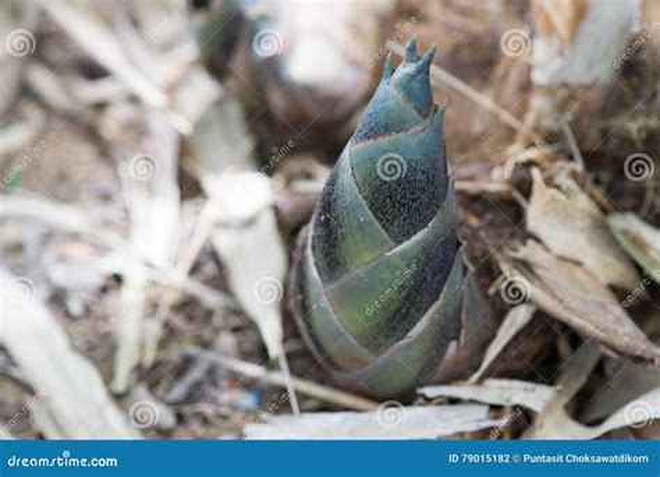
Q1. How long is the wood chip seen at (376,424) at its longest point? Give it in metres. Reply in plain English.
A1. My estimate is 0.100 meters.

